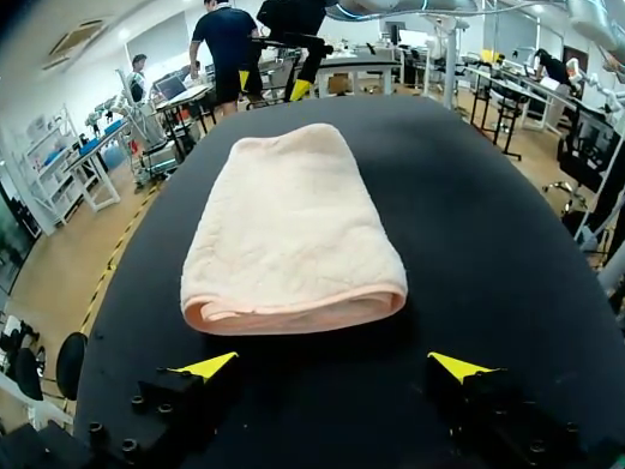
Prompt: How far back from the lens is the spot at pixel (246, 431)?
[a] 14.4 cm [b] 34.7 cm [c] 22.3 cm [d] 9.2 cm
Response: a

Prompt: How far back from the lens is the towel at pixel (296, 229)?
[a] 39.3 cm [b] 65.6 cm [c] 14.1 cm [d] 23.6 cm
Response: d

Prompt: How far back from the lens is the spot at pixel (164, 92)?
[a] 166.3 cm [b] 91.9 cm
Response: a

